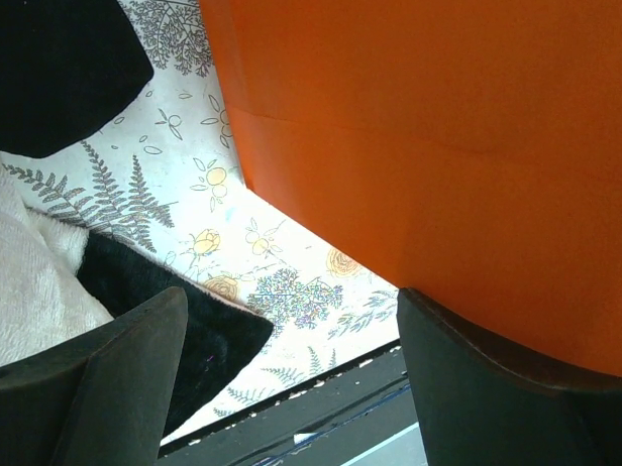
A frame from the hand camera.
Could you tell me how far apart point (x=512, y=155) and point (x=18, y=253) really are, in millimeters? Around 186 millimeters, point to point.
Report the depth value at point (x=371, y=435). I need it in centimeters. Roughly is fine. Point (x=371, y=435) sits about 45 centimeters away.
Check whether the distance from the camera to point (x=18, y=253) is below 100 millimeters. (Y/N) N.
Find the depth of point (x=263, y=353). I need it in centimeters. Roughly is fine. Roughly 34 centimeters from the viewpoint.
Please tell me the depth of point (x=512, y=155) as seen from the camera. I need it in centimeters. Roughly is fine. About 10 centimeters from the camera.
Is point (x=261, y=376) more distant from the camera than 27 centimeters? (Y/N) Y.
